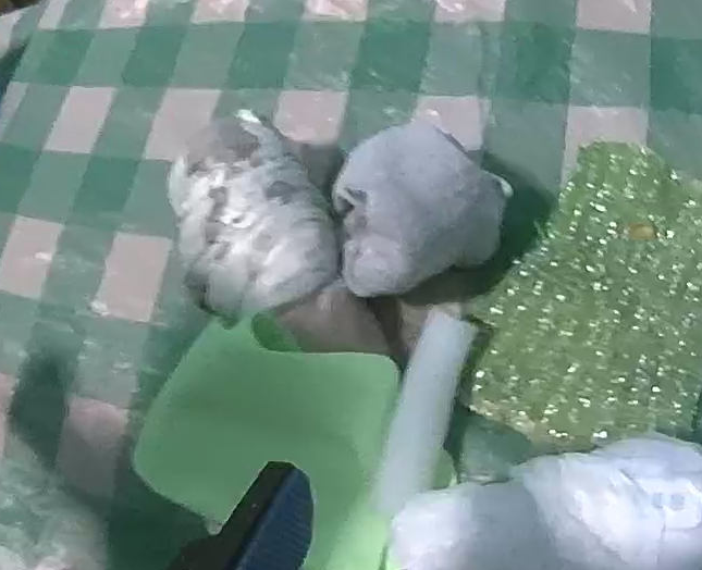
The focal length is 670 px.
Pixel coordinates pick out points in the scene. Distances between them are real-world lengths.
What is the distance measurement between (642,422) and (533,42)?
0.15 metres

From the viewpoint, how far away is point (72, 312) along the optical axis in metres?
0.27

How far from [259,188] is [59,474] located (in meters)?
0.14

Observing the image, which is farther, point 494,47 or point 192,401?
point 494,47

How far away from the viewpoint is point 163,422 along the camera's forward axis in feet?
0.69

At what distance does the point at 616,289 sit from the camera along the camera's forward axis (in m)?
0.20

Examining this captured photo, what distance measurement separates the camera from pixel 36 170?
300mm

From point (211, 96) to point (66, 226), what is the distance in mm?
87

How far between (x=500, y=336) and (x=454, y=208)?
4.6 centimetres

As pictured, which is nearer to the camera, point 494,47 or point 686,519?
point 686,519

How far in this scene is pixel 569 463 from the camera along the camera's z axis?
167mm

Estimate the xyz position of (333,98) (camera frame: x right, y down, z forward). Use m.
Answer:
(-0.009, -0.076, 0.272)

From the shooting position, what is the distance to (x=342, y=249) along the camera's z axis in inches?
8.45

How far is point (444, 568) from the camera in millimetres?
167

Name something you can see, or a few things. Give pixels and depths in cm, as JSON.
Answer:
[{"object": "pale green foam sheet", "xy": [281, 426], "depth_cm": 20.1}, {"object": "crumpled grey-white plastic bag", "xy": [248, 225], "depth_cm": 21.3}, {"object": "white foam roll", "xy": [428, 405], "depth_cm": 20.5}, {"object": "glittery green bubble sheet", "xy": [611, 296], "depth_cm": 20.4}, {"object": "grey cloth ball", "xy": [417, 220], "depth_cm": 19.0}]

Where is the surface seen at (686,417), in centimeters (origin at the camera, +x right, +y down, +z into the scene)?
(10.2, 4.2, 18.7)

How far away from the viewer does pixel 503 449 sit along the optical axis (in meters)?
0.21
